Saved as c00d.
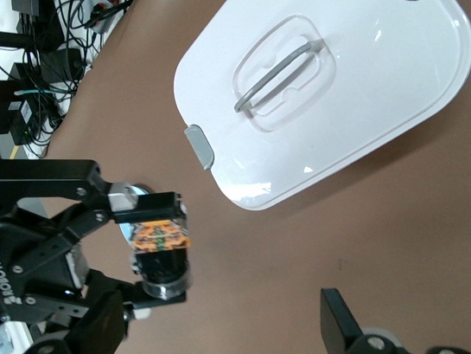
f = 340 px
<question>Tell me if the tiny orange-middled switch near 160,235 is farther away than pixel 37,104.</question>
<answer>no</answer>
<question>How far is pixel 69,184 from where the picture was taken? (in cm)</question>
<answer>25.3</answer>
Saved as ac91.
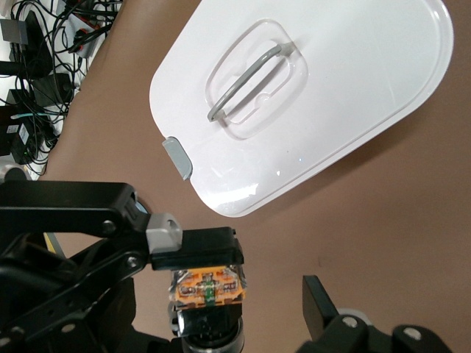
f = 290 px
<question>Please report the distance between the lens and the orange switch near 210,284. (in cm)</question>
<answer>21.9</answer>
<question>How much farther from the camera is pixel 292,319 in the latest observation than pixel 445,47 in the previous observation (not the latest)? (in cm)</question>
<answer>28.0</answer>
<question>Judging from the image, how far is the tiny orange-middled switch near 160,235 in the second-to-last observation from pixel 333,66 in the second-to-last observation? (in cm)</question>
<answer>23.6</answer>
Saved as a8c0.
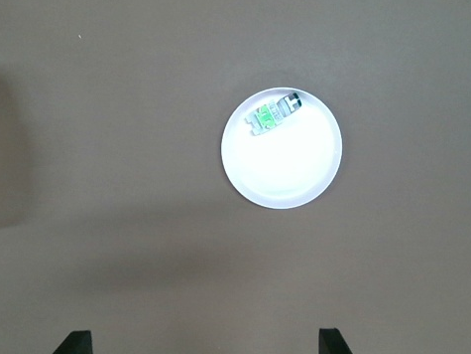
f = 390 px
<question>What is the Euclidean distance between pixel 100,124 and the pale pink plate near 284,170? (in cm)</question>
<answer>29.8</answer>
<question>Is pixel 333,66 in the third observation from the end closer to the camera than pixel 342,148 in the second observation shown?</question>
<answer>no</answer>
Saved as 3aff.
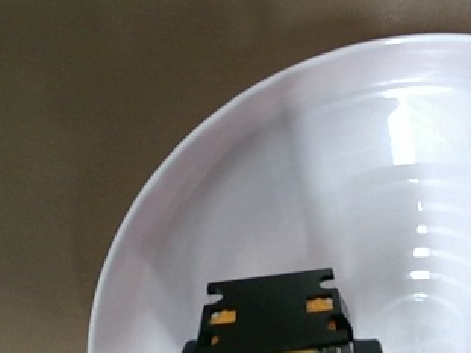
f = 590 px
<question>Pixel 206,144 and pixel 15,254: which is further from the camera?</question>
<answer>pixel 15,254</answer>
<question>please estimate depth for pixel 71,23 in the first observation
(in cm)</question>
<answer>88.8</answer>
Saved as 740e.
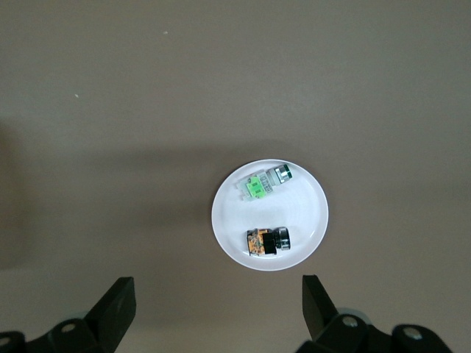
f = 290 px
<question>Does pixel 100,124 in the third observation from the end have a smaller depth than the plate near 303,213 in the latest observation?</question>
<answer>no</answer>
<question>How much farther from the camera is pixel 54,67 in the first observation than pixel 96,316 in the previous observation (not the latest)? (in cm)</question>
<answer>80.8</answer>
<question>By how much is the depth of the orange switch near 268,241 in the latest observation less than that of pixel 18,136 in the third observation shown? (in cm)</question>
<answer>15.9</answer>
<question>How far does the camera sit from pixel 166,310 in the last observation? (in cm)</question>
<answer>50.0</answer>
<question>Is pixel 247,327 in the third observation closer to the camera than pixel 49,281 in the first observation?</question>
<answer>no</answer>
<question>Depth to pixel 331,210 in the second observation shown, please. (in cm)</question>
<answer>45.8</answer>
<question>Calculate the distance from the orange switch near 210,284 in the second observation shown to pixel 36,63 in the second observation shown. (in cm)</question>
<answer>100.6</answer>
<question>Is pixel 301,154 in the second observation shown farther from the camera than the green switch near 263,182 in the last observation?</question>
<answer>no</answer>
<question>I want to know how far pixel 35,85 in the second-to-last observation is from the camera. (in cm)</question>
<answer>16.6</answer>
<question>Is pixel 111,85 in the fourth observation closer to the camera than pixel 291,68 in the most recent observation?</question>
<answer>yes</answer>
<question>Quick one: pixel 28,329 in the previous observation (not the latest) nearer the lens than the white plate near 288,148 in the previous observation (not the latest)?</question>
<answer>no</answer>
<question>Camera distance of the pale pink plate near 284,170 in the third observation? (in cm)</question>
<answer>60.8</answer>
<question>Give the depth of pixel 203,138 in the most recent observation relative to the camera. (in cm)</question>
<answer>44.7</answer>
